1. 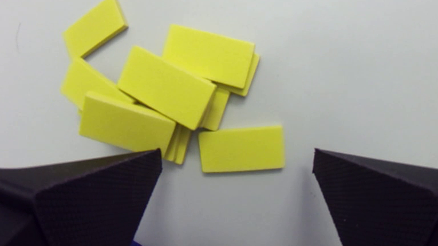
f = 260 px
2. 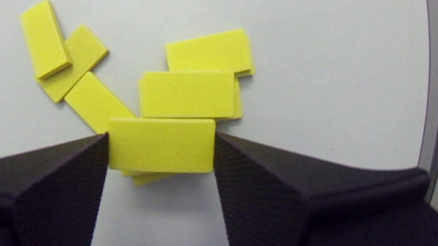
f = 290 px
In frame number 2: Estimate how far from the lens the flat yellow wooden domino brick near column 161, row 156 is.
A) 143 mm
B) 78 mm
A)
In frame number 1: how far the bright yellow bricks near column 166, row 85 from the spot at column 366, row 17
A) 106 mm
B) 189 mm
A)
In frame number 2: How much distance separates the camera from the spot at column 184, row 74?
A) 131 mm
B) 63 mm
A)
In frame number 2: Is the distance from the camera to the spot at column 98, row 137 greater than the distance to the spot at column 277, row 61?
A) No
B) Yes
A)
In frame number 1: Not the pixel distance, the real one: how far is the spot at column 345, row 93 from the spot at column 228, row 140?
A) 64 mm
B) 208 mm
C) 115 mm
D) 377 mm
A)
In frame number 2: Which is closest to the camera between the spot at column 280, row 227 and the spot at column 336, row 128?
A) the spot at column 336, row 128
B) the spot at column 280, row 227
B)
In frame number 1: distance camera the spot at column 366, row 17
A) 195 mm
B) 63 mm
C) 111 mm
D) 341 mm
C)
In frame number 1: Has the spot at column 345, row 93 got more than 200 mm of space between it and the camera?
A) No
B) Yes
A)
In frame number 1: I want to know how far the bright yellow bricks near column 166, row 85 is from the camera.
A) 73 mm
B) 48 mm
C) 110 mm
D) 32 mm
C)
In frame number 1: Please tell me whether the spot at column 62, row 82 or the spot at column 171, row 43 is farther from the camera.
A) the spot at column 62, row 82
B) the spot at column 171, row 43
A)
